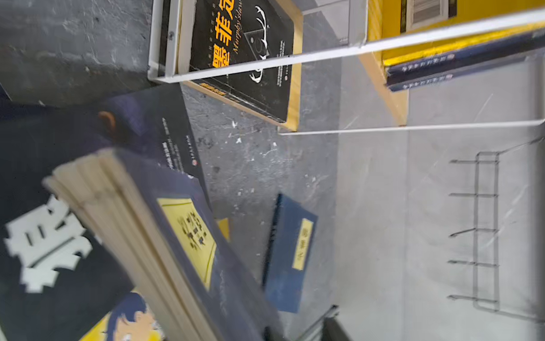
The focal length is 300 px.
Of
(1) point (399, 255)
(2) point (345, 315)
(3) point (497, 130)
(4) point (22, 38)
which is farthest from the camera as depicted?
(2) point (345, 315)

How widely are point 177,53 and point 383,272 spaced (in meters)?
0.795

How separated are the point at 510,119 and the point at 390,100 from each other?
61.4 cm

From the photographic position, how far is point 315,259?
0.732m

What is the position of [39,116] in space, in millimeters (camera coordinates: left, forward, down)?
(143, 175, -31)

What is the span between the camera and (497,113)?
76.8 centimetres

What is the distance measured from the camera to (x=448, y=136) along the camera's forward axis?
0.808 meters

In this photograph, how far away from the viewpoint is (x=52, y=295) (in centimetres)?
18.4

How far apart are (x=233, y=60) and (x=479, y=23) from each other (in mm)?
231

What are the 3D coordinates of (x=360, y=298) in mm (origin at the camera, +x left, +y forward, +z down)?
(-250, 882, 343)

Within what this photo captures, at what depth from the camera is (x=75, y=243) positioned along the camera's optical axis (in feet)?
0.651

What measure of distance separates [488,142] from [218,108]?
0.702 metres

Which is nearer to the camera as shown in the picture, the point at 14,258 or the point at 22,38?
the point at 14,258

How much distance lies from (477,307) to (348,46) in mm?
798

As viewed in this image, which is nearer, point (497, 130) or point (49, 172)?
point (49, 172)

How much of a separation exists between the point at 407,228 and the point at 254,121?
58.3 centimetres

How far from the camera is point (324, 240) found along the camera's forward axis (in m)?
0.789

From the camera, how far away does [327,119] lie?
79.0 centimetres

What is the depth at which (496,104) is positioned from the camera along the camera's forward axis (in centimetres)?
77.1

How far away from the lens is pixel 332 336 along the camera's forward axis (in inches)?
3.51

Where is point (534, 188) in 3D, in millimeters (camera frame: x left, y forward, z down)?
(-590, 716, 38)

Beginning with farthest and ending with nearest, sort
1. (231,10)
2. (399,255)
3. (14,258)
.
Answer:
(399,255) → (231,10) → (14,258)
